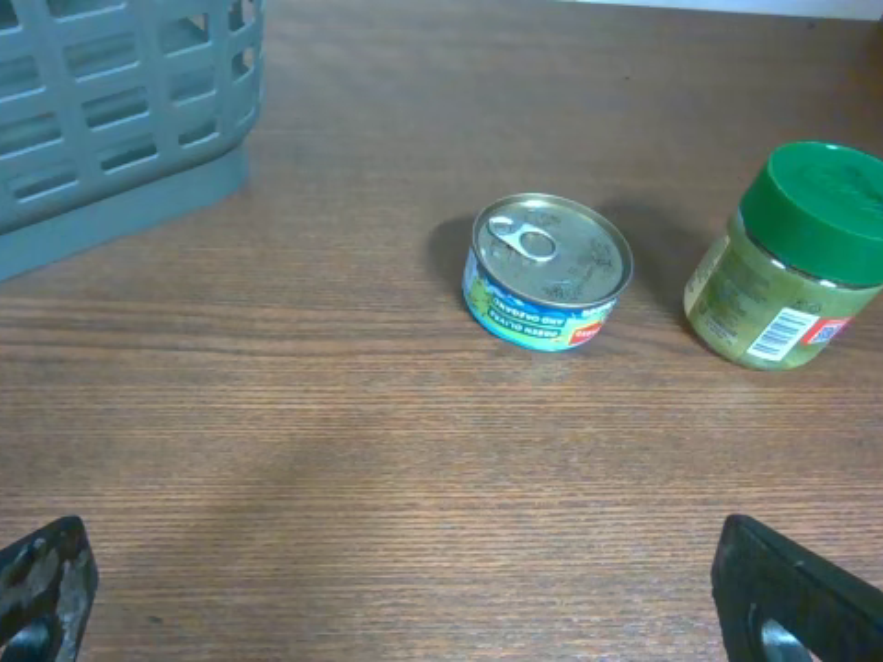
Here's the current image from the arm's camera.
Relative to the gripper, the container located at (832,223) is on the right.
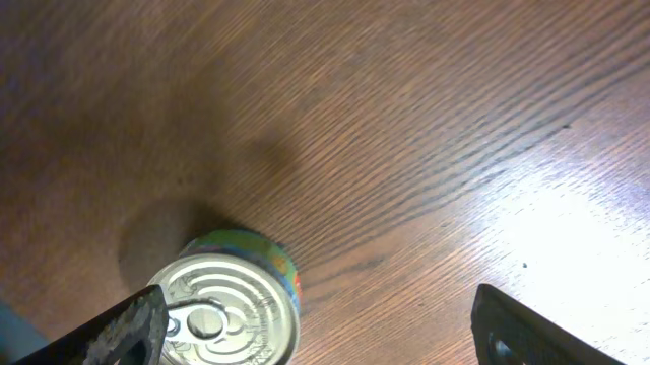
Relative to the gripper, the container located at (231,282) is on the left.
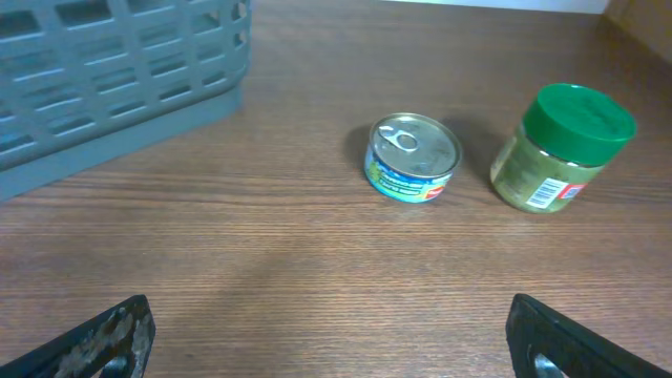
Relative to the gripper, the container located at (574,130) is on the right.
